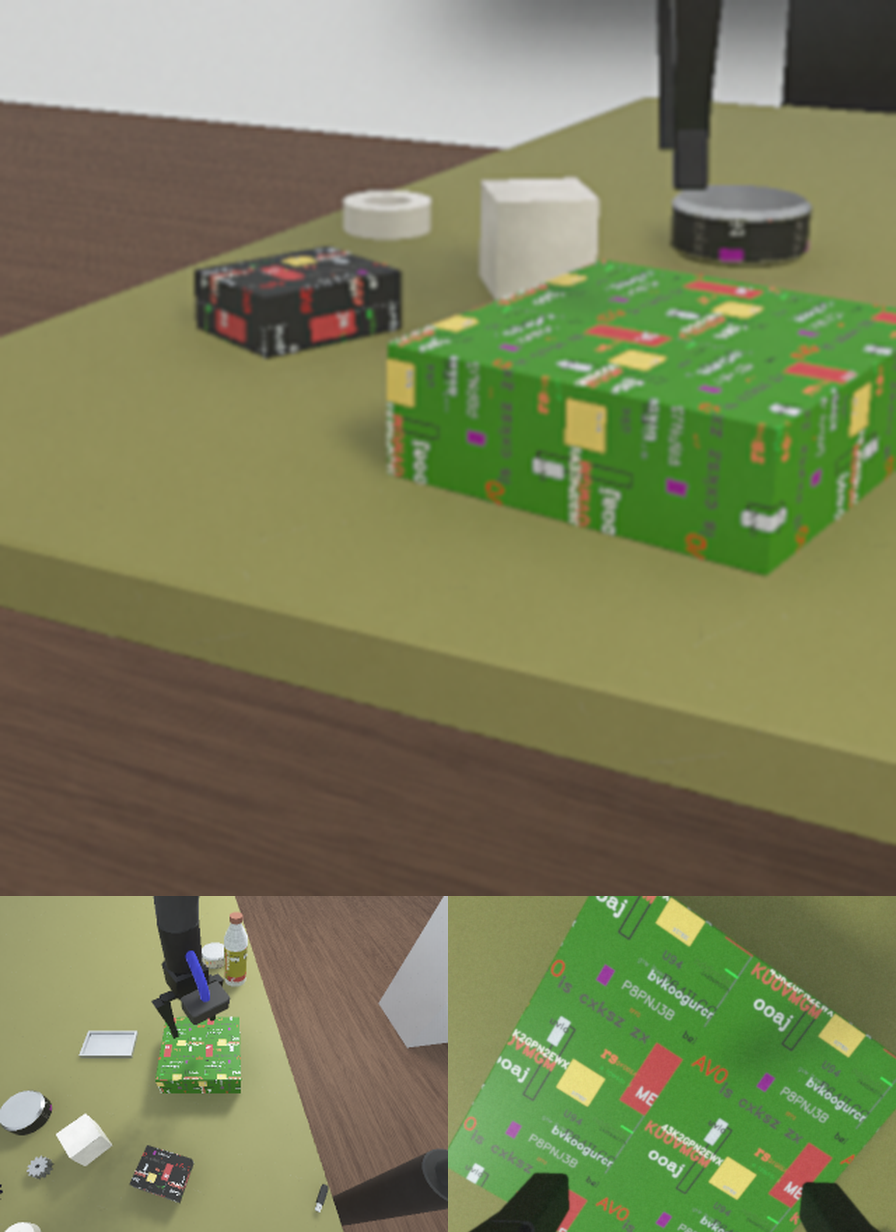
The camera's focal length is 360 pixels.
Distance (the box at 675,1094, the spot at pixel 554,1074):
6 centimetres
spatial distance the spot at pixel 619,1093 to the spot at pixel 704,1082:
4 centimetres
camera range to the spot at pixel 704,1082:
16 centimetres
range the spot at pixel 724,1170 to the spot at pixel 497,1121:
11 centimetres
